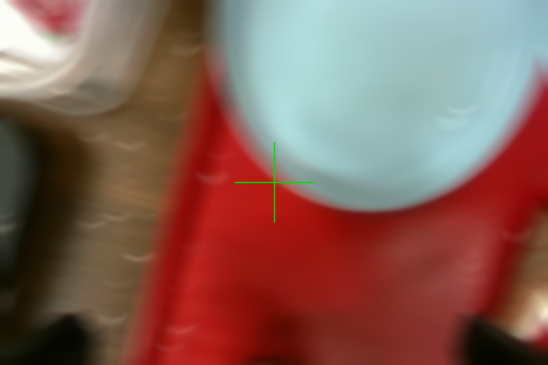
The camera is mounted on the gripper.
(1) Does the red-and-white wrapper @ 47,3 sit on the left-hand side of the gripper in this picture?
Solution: yes
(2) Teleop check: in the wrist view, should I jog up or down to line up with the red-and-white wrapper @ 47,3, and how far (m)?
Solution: 0.076 meters up
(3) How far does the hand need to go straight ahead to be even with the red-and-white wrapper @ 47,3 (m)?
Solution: 0.125 meters
